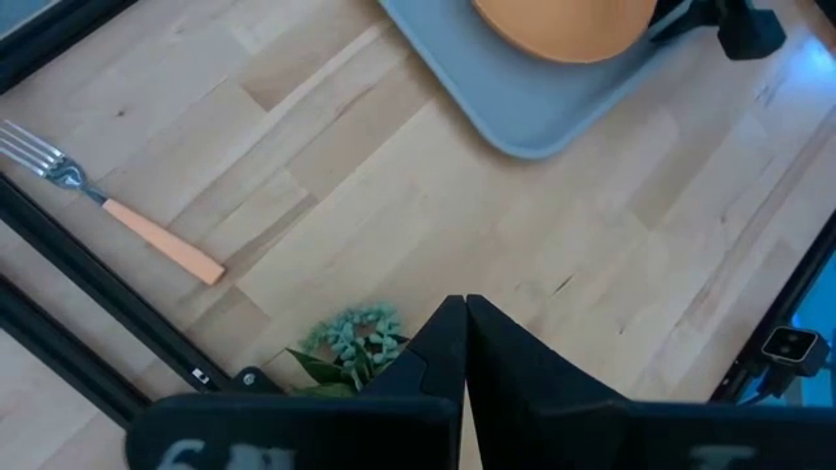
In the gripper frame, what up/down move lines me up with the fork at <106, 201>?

down 3.5 centimetres

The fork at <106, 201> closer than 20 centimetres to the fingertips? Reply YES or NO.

NO

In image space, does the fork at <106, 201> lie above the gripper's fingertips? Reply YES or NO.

YES

